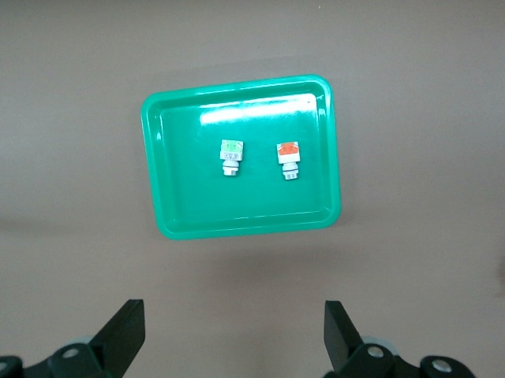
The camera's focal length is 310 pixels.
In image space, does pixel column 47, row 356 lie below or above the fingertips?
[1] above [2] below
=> [2] below
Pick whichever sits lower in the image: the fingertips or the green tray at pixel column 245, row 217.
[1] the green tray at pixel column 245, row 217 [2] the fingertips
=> [2] the fingertips
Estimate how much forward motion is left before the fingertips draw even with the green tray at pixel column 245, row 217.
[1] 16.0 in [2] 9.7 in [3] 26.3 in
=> [1] 16.0 in
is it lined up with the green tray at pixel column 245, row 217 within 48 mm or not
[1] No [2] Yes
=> [2] Yes
